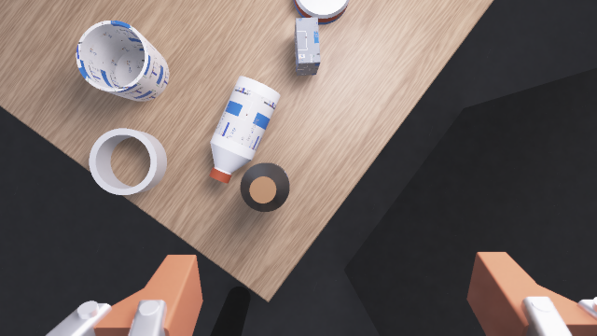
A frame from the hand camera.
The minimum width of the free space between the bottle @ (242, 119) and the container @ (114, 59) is 100 mm.
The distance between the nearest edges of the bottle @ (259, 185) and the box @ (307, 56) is 138 mm.
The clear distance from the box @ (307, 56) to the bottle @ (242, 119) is 43 mm.
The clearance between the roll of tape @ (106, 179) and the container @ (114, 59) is 43 mm.
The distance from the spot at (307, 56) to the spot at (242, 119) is 122 mm.
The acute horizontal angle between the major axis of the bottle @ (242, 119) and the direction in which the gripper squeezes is 65 deg.
